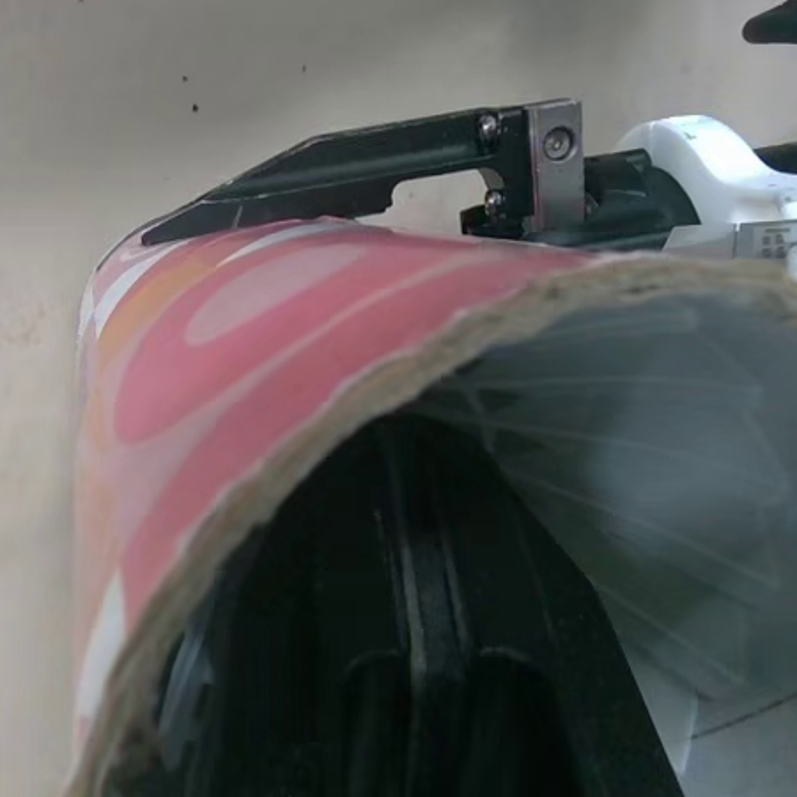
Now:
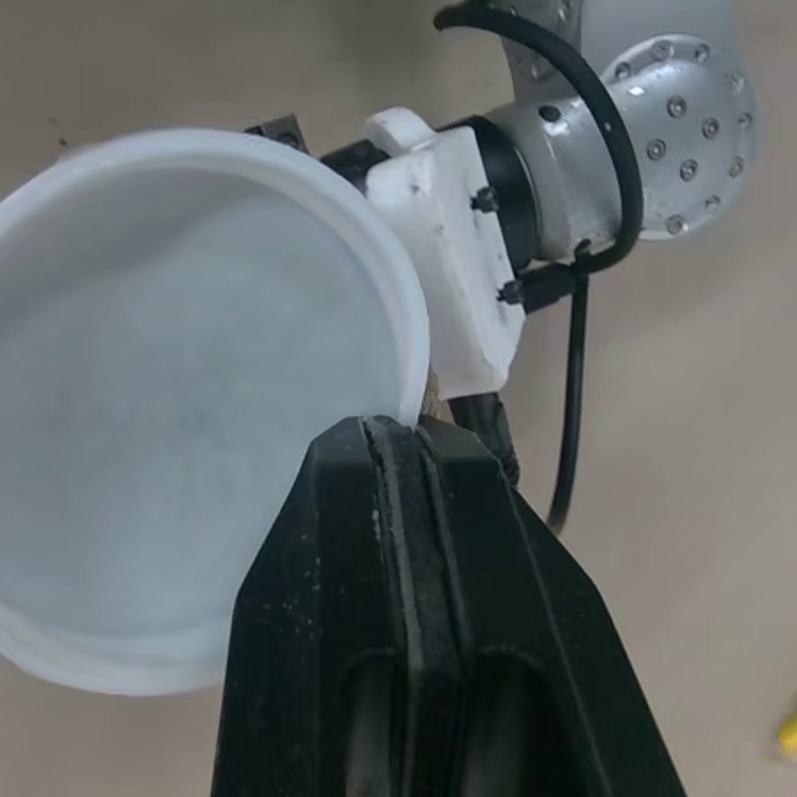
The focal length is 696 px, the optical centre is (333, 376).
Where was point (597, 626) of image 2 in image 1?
on the gripper
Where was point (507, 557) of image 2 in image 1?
on the gripper
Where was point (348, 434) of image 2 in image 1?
on the gripper
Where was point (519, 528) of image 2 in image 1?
on the gripper
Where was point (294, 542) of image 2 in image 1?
on the gripper
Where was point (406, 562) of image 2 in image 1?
on the gripper
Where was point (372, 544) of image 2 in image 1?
on the gripper
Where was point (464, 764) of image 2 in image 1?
on the gripper
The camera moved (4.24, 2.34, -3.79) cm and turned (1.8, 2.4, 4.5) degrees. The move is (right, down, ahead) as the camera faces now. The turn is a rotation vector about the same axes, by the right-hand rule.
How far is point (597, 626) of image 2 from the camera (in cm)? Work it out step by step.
Match in image 1: it moves with the camera, so can't triangulate
Depth ≈ 6.1 cm
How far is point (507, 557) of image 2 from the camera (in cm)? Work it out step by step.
Match in image 1: it moves with the camera, so can't triangulate
Depth ≈ 6.5 cm
